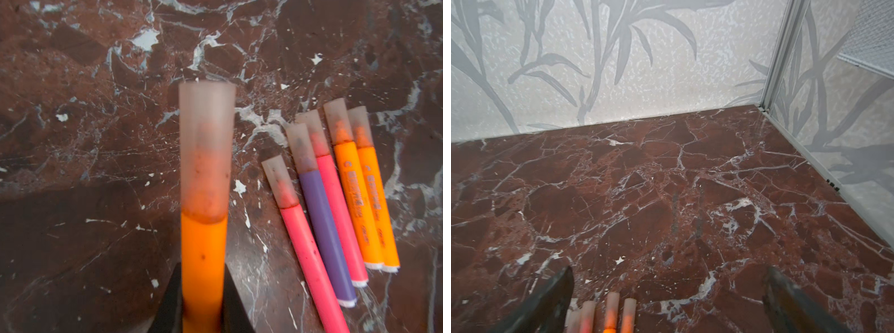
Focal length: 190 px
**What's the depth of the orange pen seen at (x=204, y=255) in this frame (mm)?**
about 61 millimeters

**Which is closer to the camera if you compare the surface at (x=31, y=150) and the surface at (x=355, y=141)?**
the surface at (x=31, y=150)

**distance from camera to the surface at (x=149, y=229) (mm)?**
about 120 millimeters

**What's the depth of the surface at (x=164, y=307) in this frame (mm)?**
about 65 millimeters

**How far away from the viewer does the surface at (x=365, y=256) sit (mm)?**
about 168 millimeters

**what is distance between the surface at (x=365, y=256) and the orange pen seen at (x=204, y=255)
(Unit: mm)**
about 167 millimeters

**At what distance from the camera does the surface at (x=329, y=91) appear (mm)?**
about 192 millimeters

